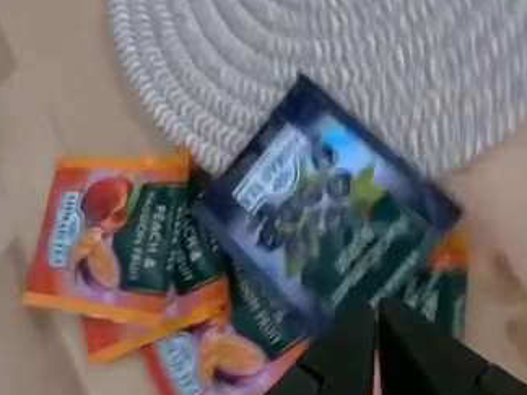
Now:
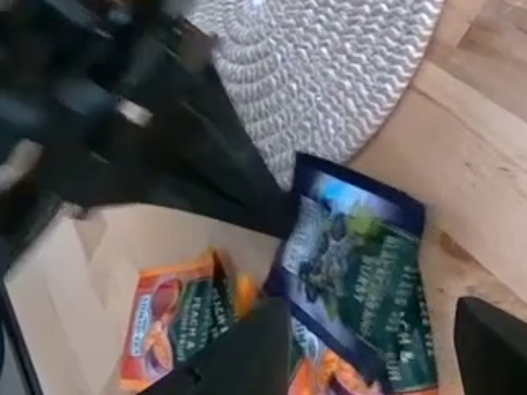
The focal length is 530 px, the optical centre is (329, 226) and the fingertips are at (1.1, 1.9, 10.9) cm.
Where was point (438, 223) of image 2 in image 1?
[498, 244]
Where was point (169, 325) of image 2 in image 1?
[116, 236]
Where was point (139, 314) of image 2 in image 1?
[61, 215]
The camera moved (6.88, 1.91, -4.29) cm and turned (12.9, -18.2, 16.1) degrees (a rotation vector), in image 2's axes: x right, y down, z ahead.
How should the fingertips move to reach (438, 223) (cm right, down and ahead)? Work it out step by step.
In image 1: (498, 244)
Lens distortion: small
With the camera's turn undone = (498, 244) rotated by (-12.9, 18.2, -16.1) degrees = (735, 295)
Shift in x = 735 - 438 = 297 px
Pixels from centre = 735 - 329 = 406 px
Depth = (focal length · move right - pixels from centre · move ahead) / shift = (530 · 6.88 - 406 · (-4.29)) / 297 = (3646.4 - (-1741.74)) / 297 = 5388.14 / 297 = 18.1 cm
Right of the camera = (x - centre x) · depth / focal length = (438 - 329) · 18.1 / 530 = 3.7 cm
Down from the camera = (y - centre y) · depth / focal length = (223 - 226) · 18.1 / 530 = -0.1 cm
From the fingertips = (right, down, depth) - fingertips = (3.7, -0.1, 18.1) - (1.1, 1.9, 10.9) = (2.6, -2.0, 7.2) cm
Would the fingertips close on that exact spot? no
